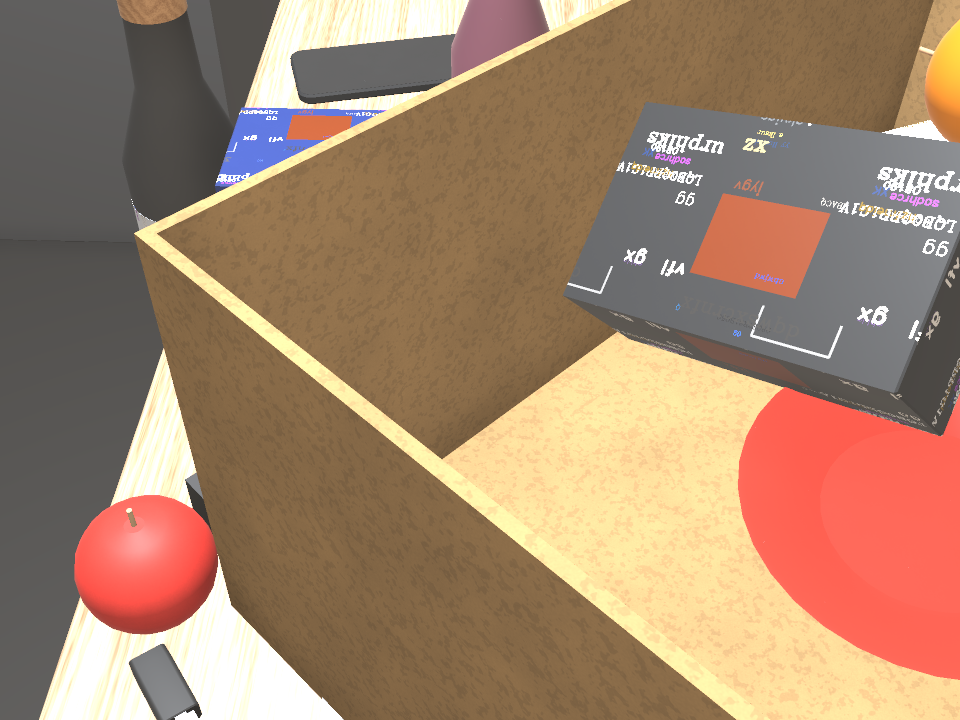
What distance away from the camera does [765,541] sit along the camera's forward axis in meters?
0.417

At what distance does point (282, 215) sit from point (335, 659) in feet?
0.583

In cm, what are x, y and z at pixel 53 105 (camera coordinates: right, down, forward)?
(-61.4, -36.6, 157.5)

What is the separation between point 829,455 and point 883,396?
0.219ft

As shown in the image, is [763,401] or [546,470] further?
[763,401]

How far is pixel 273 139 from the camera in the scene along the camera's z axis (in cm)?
49.6

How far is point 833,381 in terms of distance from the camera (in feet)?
1.333

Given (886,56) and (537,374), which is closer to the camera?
(537,374)

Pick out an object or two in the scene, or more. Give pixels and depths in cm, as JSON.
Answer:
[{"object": "phone", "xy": [372, 69], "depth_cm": 86.7}]

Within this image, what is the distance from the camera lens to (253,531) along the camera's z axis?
434 millimetres

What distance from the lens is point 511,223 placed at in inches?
20.27

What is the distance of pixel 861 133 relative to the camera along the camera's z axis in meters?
0.417

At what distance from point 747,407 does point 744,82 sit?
18.1cm

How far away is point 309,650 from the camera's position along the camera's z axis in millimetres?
460

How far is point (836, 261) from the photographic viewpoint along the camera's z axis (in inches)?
16.02

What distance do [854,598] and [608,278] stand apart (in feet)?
0.529

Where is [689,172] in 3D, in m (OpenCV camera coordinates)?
(0.088, -0.079, 0.459)

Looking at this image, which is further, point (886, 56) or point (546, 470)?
point (886, 56)
